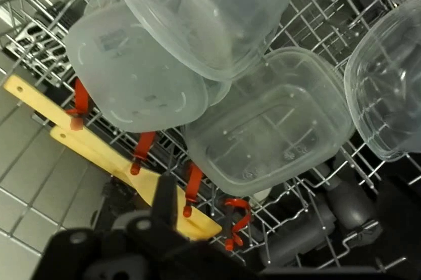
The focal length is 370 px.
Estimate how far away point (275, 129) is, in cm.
41.9
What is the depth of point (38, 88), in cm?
49.3
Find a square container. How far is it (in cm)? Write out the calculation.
Position in the image: (274, 130)
Edge pixels: (213, 181), (338, 71)
Span in the image = √((338 - 213)² + (181 - 71)²) = 167 px
True span ≈ 20.2 cm
Distance from the camera = focal length × true span / span in the image = 370 × 20.2 / 167 = 44.8 cm
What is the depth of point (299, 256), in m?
0.596
